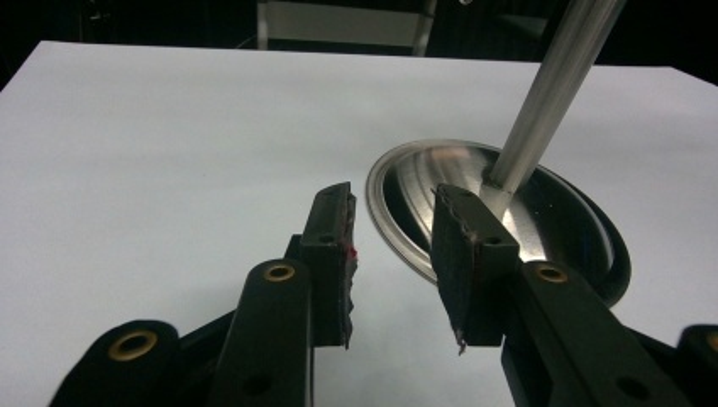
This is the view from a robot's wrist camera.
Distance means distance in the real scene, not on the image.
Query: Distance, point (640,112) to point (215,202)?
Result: About 43.7 centimeters.
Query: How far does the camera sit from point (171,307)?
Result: About 13.8 centimeters.
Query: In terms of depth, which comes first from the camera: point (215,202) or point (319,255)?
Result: Point (319,255).
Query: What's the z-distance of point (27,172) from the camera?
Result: About 18.0 centimeters.
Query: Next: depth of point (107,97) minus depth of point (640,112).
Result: About -14.3 centimeters.
